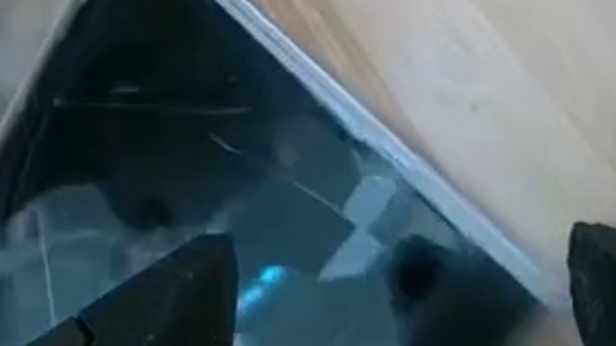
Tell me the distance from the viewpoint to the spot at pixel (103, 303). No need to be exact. Looks like 81 mm.
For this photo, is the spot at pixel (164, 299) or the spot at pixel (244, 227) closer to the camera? Closer: the spot at pixel (164, 299)
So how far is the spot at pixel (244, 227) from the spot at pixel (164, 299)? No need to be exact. Approximately 71 mm.
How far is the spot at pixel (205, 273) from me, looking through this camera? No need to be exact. Close to 91 mm.
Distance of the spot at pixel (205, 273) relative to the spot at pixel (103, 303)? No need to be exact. Close to 14 mm.
